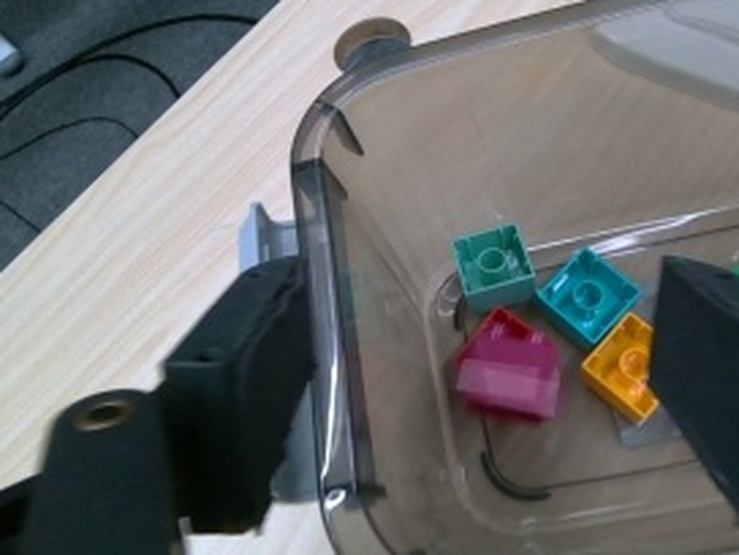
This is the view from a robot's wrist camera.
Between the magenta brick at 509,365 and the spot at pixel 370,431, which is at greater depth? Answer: Between the magenta brick at 509,365 and the spot at pixel 370,431, the one lying at greater depth is the magenta brick at 509,365.
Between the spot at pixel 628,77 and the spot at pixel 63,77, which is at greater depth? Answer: Between the spot at pixel 628,77 and the spot at pixel 63,77, the one lying at greater depth is the spot at pixel 63,77.
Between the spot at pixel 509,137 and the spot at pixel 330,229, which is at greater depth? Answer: Between the spot at pixel 509,137 and the spot at pixel 330,229, the one lying at greater depth is the spot at pixel 509,137.
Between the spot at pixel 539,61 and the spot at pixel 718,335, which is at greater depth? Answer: Between the spot at pixel 539,61 and the spot at pixel 718,335, the one lying at greater depth is the spot at pixel 539,61.
